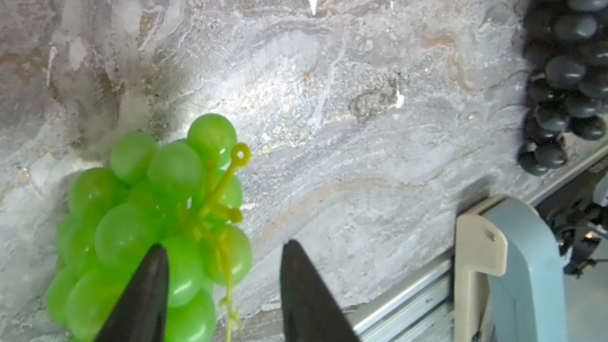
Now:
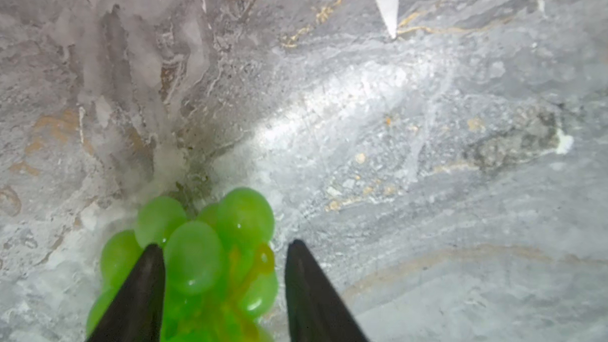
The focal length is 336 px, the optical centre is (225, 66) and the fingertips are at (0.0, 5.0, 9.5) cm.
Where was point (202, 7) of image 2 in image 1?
out of view
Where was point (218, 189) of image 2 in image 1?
[175, 135]
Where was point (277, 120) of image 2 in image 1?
[231, 72]
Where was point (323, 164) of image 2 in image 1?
[261, 112]
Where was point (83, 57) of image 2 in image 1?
out of view
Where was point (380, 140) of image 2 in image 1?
[300, 94]
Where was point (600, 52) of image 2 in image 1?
[417, 40]
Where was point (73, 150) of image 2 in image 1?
[35, 93]
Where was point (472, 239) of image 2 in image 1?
[350, 174]
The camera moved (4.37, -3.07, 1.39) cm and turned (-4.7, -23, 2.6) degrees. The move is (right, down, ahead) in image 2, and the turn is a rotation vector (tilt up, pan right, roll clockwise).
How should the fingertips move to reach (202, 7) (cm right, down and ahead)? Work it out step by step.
Same point in image 1: out of view, so can't triangulate
Depth by eye ≈ 11.6 cm
Right of the camera = (x - centre x) · depth / focal length = (202 - 225) · 11.6 / 336 = -0.8 cm
Down from the camera = (y - centre y) · depth / focal length = (7 - 66) · 11.6 / 336 = -2.0 cm
Offset = (right, down, depth) - fingertips = (-0.8, -2.0, 11.6) - (0.0, 5.0, 9.5) = (-0.8, -7.0, 2.1) cm
If I closed now, would that point be between the fingertips? no
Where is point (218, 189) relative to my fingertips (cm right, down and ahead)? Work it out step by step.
Same point in image 1: (175, 135)
Lens distortion: small
Corrected for the turn = (175, 135) rotated by (4.7, 23, -2.6) degrees = (315, 107)
Parallax in x = 315 - 218 = 97 px
Pixels from centre = 315 - 225 = 90 px
Depth = (focal length · move right - pixels from centre · move ahead) / parallax = (336 · 4.37 - 90 · 1.39) / 97 = (1468.32 - 125.1) / 97 = 1343.22 / 97 = 13.8 cm
Right of the camera ≈ -0.3 cm
Down from the camera ≈ 4.7 cm
Offset = (right, down, depth) - fingertips = (-0.3, 4.7, 13.8) - (0.0, 5.0, 9.5) = (-0.3, -0.3, 4.3) cm
If I closed now, would that point be between the fingertips? no
